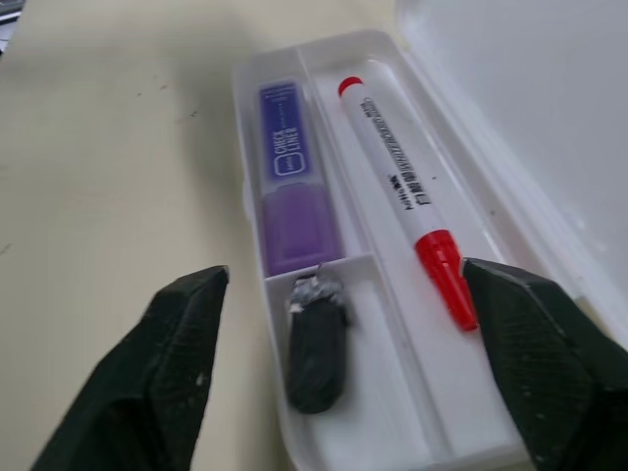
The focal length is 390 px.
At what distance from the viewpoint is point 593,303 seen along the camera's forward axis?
11.9 cm

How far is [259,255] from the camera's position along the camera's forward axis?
0.454 ft

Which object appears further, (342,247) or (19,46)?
(19,46)

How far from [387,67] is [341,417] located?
183 mm

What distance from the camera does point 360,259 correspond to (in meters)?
0.14

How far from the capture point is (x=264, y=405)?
124mm

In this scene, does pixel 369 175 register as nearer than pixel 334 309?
No

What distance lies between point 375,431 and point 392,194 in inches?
3.42

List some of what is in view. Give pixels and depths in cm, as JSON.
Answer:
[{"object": "small dark grey block", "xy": [316, 343], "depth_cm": 11.5}, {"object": "purple highlighter", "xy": [289, 176], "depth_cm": 15.5}, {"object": "red marker", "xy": [402, 201], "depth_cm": 15.1}]

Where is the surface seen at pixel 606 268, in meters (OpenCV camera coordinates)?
(0.090, 0.009, 0.115)

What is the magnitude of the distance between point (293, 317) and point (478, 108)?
0.381ft

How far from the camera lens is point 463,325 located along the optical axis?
4.85 inches

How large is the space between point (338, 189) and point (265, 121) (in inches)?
1.82

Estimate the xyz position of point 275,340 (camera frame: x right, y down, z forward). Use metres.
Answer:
(-0.011, 0.033, 0.125)

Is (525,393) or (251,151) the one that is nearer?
(525,393)

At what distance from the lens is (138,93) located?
0.23 meters

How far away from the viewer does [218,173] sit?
18.8 centimetres

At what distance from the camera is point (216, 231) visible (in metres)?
0.17
